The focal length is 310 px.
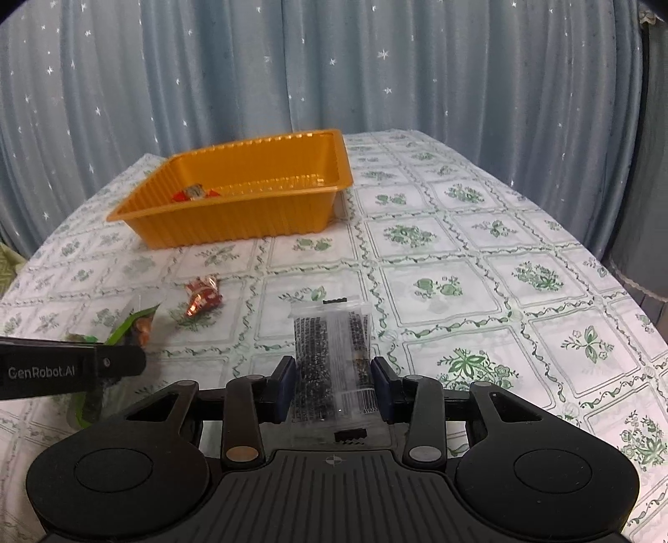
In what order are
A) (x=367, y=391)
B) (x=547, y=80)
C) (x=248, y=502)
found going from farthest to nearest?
(x=547, y=80), (x=367, y=391), (x=248, y=502)

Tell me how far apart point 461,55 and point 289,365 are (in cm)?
96.2

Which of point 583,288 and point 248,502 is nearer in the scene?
point 248,502

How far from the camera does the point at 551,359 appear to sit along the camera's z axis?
0.571ft

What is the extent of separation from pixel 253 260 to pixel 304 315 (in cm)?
15.7

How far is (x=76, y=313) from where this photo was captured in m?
0.252

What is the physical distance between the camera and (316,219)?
0.315 m

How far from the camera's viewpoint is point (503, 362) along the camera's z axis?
0.180 metres

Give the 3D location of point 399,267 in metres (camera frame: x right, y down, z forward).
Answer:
(0.058, -0.019, 0.272)

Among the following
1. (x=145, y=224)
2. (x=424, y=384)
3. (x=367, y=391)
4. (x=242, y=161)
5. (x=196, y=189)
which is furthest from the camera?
(x=242, y=161)

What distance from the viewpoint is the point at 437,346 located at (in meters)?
0.199

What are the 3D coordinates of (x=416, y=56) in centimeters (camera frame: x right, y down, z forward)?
(21.1, -59.2, 61.4)

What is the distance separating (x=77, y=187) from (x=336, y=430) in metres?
1.103

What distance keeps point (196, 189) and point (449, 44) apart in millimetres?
806

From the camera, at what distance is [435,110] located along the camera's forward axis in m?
0.765

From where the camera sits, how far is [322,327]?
0.155 metres

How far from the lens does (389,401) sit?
9.4 cm

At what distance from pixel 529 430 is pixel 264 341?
0.605 ft

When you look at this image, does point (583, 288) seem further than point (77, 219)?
No

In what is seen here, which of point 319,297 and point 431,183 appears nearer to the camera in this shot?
point 319,297

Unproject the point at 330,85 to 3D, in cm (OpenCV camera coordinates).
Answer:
(-0.7, -54.4, 71.0)

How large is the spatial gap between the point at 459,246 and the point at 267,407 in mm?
263

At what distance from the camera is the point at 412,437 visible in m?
0.063
